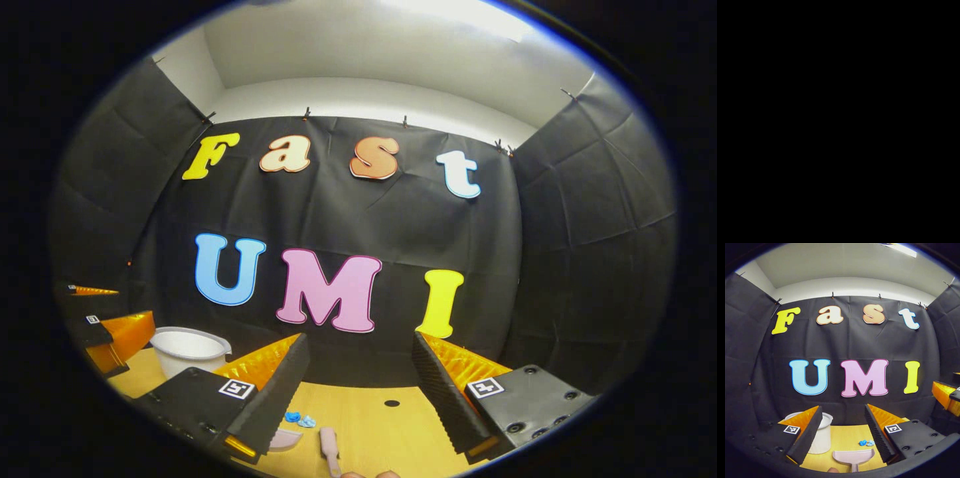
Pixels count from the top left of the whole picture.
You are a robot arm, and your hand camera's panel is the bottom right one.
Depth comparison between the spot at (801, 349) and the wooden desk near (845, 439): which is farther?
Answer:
The spot at (801, 349).
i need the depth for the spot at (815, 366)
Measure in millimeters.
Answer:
665mm.
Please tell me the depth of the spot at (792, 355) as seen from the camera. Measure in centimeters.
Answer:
67.4cm.
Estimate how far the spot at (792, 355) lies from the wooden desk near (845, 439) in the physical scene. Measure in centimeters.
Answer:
72.9cm.
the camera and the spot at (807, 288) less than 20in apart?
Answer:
No.
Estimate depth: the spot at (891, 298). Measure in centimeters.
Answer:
79.7cm.
